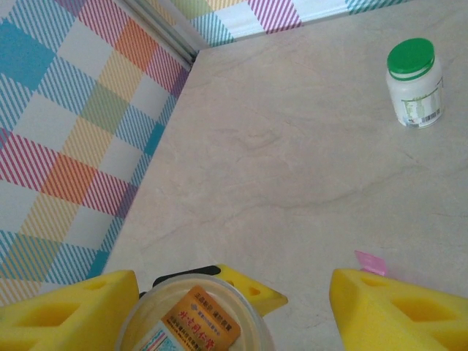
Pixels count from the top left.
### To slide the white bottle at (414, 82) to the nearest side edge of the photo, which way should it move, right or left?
Right.

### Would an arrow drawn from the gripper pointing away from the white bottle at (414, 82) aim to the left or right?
Left.

